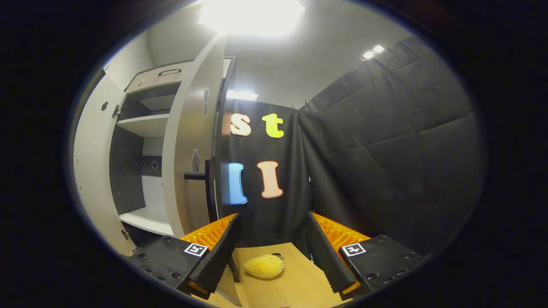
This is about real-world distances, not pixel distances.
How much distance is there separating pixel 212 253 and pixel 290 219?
1.03m

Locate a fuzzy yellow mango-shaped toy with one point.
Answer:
(264,266)

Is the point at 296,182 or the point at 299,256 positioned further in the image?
the point at 296,182

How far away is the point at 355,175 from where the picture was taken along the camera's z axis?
0.68m

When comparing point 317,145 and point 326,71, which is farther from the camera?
point 326,71

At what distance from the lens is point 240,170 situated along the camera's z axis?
89.0 centimetres

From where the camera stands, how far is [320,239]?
95 millimetres

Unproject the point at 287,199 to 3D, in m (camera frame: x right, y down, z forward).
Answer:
(0.103, 0.368, 1.000)

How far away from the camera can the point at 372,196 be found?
1.804 feet

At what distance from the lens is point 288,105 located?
1.43 m

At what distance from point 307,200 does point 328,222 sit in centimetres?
97.9

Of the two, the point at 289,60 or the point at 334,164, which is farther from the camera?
the point at 289,60

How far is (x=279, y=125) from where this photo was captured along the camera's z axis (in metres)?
1.18

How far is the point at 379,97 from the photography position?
49.9 cm

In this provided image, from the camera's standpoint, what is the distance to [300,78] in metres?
1.77

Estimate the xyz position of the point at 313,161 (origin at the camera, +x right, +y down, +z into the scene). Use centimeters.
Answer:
(31.3, 4.1, 103.5)

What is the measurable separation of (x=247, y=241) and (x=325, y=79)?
8.207ft

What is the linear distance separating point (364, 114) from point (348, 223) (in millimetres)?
732
